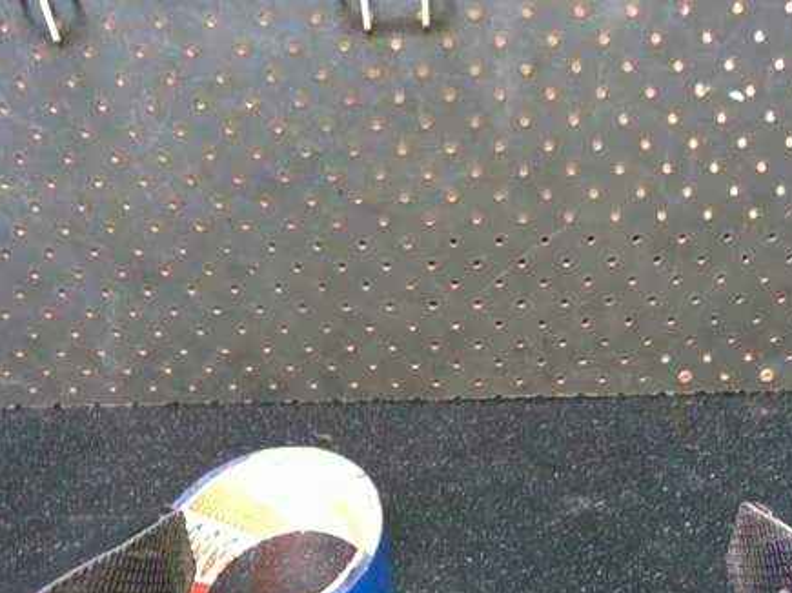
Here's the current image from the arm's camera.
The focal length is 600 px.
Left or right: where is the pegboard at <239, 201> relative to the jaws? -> Left!
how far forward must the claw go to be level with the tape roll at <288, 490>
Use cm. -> Something like 14.0 cm.
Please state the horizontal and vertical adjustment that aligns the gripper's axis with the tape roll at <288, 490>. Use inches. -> It's 3.4 in to the left and 5.0 in down.
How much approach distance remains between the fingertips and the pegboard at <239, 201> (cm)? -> Estimated 25.2 cm.
